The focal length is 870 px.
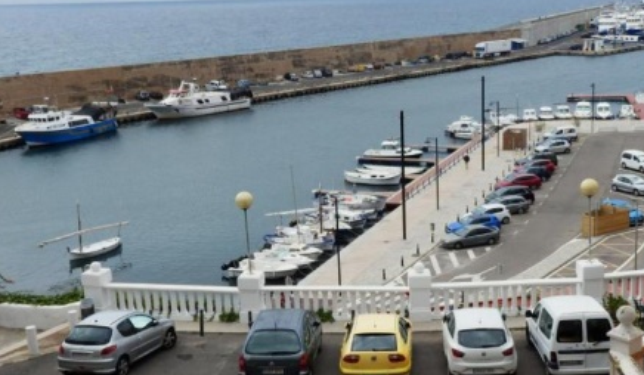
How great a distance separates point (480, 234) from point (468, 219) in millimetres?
1620

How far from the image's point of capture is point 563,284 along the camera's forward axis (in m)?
15.5

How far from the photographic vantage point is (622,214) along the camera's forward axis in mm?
36025

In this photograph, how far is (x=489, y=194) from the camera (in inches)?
1809

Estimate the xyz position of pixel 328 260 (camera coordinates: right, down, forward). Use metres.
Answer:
(0.30, 3.26, 38.79)

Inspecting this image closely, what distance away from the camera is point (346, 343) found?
13245 millimetres

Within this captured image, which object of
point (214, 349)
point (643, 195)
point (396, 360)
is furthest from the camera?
point (643, 195)

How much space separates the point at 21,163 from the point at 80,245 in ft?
103

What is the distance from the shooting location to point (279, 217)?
55.2 metres

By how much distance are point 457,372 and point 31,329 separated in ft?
24.6

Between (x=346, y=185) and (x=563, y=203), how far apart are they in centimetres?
2290

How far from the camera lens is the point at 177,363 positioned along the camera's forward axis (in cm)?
1459

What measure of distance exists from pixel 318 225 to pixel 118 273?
1088cm

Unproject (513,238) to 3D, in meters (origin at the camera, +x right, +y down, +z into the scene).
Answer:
(8.26, 2.20, 37.09)

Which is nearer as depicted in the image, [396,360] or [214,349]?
[396,360]

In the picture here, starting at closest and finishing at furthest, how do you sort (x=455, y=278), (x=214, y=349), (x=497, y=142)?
(x=214, y=349) → (x=455, y=278) → (x=497, y=142)

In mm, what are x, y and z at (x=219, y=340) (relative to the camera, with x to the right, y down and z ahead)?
(-1829, 2734, 15636)

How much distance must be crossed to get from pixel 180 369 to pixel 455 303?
17.0ft

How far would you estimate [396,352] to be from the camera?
12.8 meters

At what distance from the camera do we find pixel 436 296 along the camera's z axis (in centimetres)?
1623

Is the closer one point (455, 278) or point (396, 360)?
point (396, 360)

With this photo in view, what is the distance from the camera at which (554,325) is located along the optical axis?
12640 millimetres

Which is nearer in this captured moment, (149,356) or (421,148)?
(149,356)
